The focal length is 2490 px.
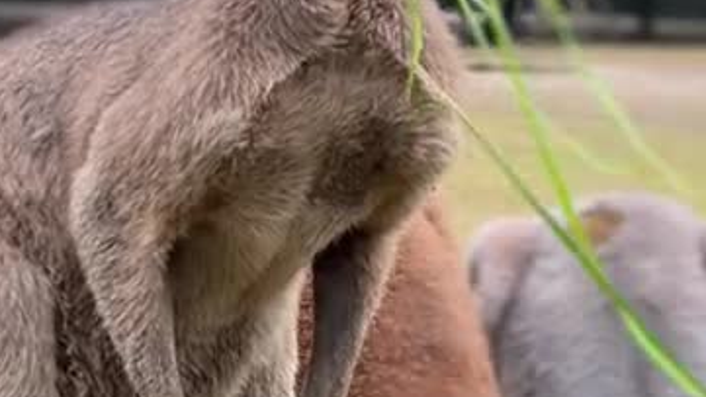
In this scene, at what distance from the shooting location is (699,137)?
61.7 ft

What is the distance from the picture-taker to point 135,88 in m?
3.28

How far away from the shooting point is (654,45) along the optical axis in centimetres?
3862

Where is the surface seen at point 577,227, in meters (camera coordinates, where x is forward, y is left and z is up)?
(2.92, -0.26, -0.03)

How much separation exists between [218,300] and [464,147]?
397 millimetres

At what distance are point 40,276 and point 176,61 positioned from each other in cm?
46

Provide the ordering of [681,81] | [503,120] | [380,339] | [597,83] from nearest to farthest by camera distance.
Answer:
1. [597,83]
2. [380,339]
3. [503,120]
4. [681,81]

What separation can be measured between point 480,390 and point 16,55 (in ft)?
4.30

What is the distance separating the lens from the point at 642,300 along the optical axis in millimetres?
5757

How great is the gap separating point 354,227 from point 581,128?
14443 mm

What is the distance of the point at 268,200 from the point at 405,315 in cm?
168

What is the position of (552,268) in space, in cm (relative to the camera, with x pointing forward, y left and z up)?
(611, -49, -17)

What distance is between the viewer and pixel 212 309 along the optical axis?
3.37m

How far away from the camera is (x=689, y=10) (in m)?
43.7

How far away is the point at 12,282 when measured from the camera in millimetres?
3450

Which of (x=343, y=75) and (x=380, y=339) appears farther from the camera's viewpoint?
(x=380, y=339)

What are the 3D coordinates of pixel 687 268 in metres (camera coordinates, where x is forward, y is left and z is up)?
(5.98, -0.80, -0.17)

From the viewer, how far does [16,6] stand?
41.1 meters

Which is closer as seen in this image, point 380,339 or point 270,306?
point 270,306

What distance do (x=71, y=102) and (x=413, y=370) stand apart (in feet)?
4.19

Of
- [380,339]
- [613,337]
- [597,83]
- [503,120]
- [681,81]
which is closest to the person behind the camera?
[597,83]

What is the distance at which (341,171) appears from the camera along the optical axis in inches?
122
